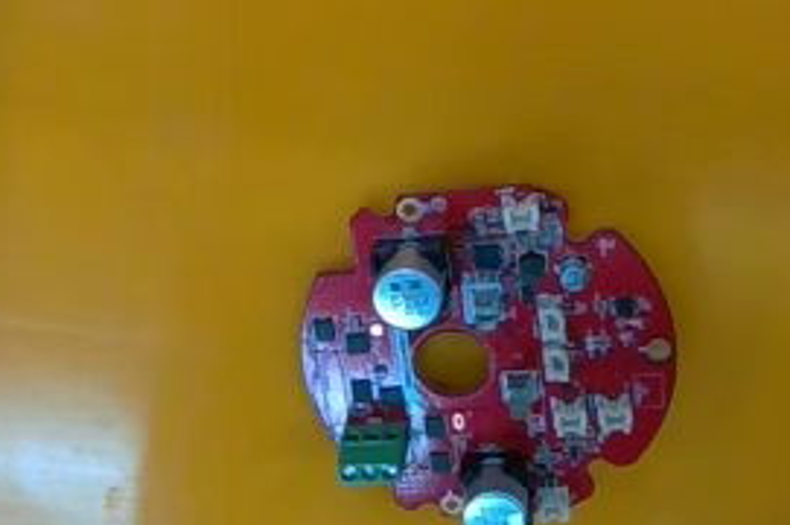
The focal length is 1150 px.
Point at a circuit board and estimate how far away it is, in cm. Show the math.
Location: (566, 357)
Edges: (304, 355), (674, 355)
Apparent size = 674 - 304 = 370 px
True size ≈ 9.0 cm
Distance = focal length * true size / apparent size = 1150 * 9.0 / 370 = 28.0 cm
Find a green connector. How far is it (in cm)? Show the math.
Location: (362, 447)
Edges: (339, 452), (406, 452)
Apparent size = 406 - 339 = 67 px
True size ≈ 1.7 cm
Distance = focal length * true size / apparent size = 1150 * 1.7 / 67 = 29.2 cm
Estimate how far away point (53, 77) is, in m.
0.262
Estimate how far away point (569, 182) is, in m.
0.277
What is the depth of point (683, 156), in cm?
27.6
